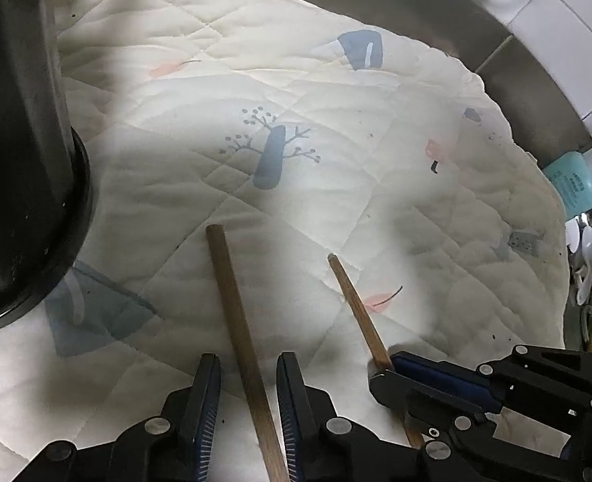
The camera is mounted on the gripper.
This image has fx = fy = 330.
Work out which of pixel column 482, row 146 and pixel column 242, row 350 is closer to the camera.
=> The nearer one is pixel column 242, row 350.
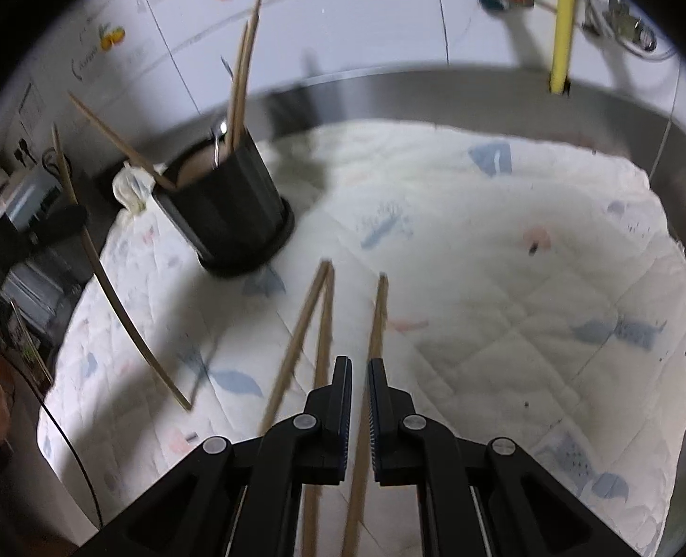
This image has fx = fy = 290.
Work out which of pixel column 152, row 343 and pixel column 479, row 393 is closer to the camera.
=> The nearer one is pixel column 479, row 393.
